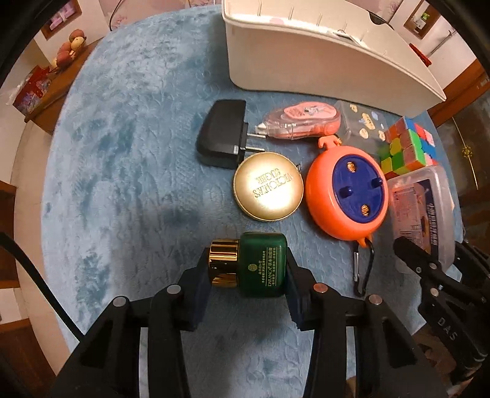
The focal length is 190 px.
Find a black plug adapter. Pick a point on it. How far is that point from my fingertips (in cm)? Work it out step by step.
Where the fingertips would meet: pixel (245, 253), depth ≈ 13.1 cm
Black plug adapter: pixel (222, 134), depth ≈ 13.2 cm
Ahead = object depth − fingertip depth = 13.2 − 13.1 = 0.1 cm
Right of the fingertips ≈ -1.7 cm
Down from the fingertips ≈ -8.6 cm
Total distance = √(ahead² + right² + down²) = √(0.1² + (-1.7)² + (-8.6)²) = 8.8 cm
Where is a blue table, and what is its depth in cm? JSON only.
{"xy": [122, 153], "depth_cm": 14.6}
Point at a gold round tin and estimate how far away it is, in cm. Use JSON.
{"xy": [269, 186], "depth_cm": 13.3}
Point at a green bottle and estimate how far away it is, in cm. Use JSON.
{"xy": [262, 265], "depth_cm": 9.0}
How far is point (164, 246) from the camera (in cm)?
13.5
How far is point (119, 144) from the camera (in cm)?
14.7
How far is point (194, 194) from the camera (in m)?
0.14
